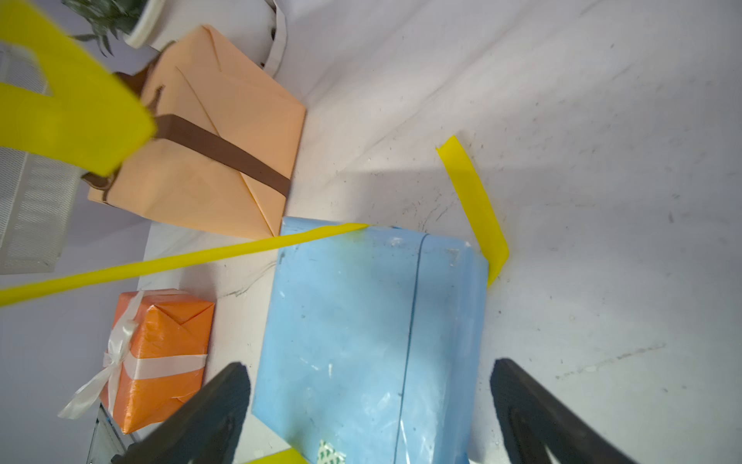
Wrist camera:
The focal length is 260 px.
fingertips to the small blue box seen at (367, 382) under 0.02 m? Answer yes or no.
no
